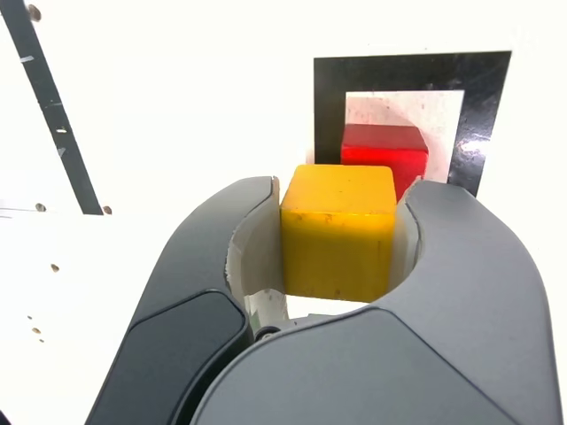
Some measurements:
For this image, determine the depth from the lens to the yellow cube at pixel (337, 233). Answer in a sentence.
Measured from the camera, the yellow cube at pixel (337, 233) is 0.11 m away.
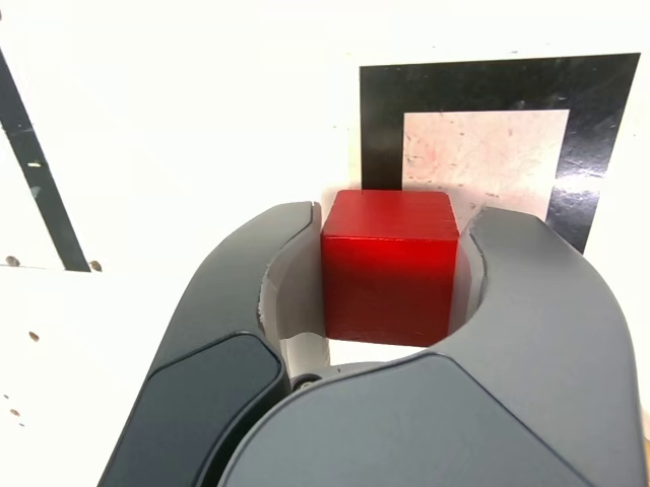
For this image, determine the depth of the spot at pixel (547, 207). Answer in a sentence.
Measured from the camera, the spot at pixel (547, 207) is 0.17 m away.
